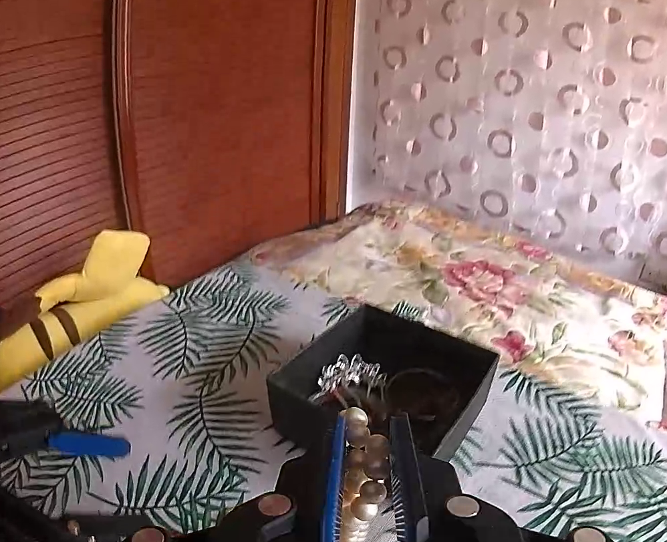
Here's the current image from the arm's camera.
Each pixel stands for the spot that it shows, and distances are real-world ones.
Compute the norm of the vector from the point at x=517, y=403 to the point at x=655, y=206. Answer: As the crow flies, the point at x=517, y=403 to the point at x=655, y=206 is 1831 mm.
From where this photo was taken, how far away is the point at x=517, y=403? Answer: The point at x=517, y=403 is at a depth of 320 mm.
Find the distance between the point at x=263, y=85 and the point at x=283, y=84. Answer: Between the point at x=263, y=85 and the point at x=283, y=84, the distance is 87 mm.
Between the point at x=655, y=206 and the point at x=263, y=85, what's closest to the camera? Answer: Between the point at x=655, y=206 and the point at x=263, y=85, the one that comes first in depth is the point at x=263, y=85.
What depth does the camera see the point at x=283, y=84 at? Answer: The point at x=283, y=84 sits 1195 mm from the camera.
Checking: how far is the point at x=307, y=188 from my camera right now? Answer: The estimated depth of the point at x=307, y=188 from the camera is 1446 mm.
Estimate the distance between the camera and the point at x=213, y=366. Answer: Relative to the camera, the point at x=213, y=366 sits at a depth of 373 mm.
how far away is the point at x=382, y=269 from the camera in this shot Answer: Measured from the camera, the point at x=382, y=269 is 1148 mm away.
